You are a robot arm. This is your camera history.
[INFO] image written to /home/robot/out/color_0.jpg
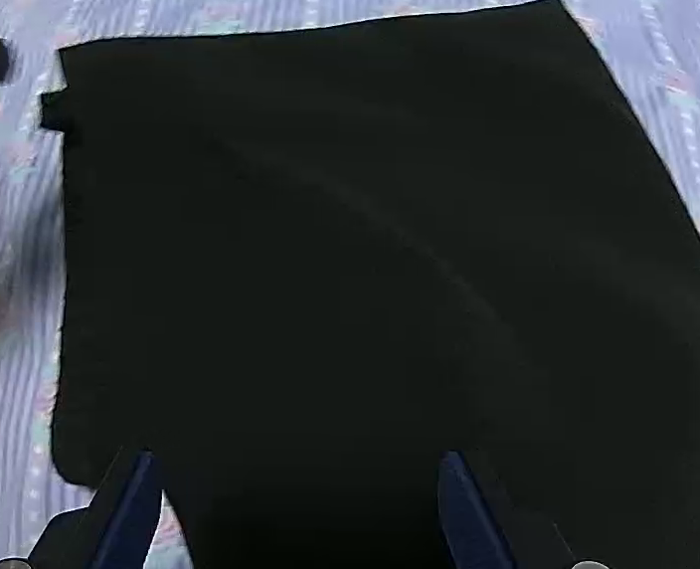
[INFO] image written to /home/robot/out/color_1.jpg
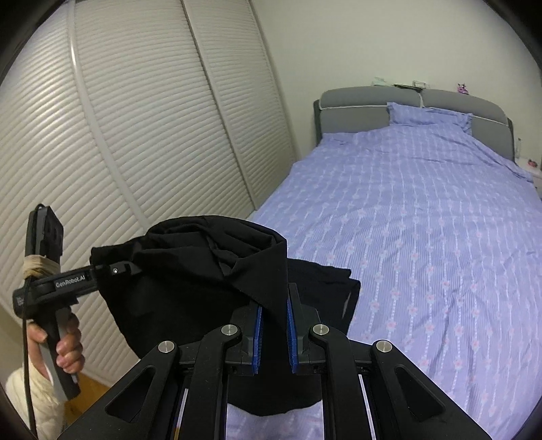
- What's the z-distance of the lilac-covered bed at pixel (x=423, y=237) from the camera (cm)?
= 52.2
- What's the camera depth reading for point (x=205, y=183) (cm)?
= 130.8
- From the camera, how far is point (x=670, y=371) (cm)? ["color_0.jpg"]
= 22.5
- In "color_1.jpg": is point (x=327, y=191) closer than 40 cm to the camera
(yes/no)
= no
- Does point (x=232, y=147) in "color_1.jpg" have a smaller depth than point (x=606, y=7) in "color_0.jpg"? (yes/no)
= no
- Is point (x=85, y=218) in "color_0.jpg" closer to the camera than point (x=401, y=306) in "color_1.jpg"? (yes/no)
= yes
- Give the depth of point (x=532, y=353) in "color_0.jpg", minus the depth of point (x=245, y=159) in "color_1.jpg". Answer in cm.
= -136.5
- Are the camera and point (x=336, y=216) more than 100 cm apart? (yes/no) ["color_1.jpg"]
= no
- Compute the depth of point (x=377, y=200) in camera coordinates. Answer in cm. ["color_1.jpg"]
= 72.2
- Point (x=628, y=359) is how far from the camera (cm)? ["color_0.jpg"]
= 22.6
